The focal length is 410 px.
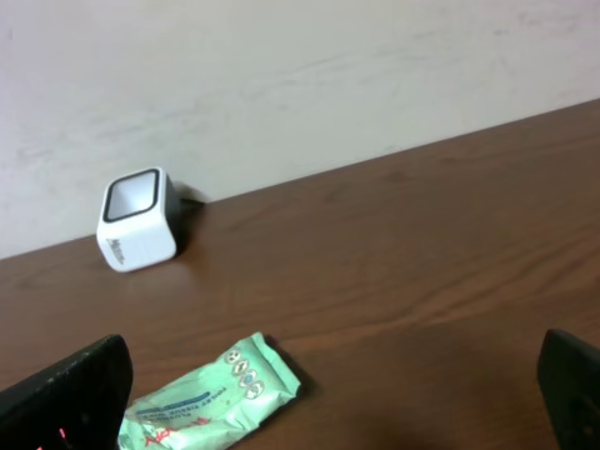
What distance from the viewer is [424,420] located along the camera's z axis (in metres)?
0.245

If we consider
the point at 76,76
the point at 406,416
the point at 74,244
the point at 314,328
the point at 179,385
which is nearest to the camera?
the point at 406,416

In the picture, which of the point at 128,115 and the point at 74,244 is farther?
the point at 74,244

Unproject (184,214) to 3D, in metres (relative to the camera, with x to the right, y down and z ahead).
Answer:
(-0.174, -0.016, 0.629)

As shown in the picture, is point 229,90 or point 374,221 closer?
point 374,221

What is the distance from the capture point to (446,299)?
1.056ft

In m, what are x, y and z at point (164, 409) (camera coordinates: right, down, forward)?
(-0.091, 0.125, 0.280)

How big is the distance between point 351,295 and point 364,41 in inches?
13.18

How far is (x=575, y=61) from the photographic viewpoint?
518 millimetres

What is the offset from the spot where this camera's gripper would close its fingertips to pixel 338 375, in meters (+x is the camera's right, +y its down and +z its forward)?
(0.022, 0.075, 0.199)

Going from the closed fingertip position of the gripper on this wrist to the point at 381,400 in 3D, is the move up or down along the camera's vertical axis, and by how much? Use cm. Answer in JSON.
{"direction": "down", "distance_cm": 8.3}

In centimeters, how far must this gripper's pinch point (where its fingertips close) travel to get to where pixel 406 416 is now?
18.8

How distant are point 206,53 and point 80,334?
36.2cm

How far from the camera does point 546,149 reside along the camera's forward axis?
0.470m

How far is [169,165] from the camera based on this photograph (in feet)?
1.974

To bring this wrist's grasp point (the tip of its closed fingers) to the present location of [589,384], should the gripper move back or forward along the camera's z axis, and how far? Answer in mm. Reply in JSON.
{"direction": "back", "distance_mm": 21}

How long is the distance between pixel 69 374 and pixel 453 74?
56.4 cm

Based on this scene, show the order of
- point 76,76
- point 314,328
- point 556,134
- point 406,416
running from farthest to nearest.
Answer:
point 76,76 → point 556,134 → point 314,328 → point 406,416

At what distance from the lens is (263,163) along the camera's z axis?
23.53 inches

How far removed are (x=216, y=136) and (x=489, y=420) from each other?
0.479m

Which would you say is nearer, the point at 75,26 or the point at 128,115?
the point at 75,26

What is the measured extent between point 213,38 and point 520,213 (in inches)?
16.34

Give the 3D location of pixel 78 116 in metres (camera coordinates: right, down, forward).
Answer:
(-0.298, -0.146, 0.566)

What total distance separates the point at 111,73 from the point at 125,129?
74 mm

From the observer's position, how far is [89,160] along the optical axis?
0.599m

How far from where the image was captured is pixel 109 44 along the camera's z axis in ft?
1.705

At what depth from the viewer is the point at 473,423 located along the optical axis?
0.768 ft
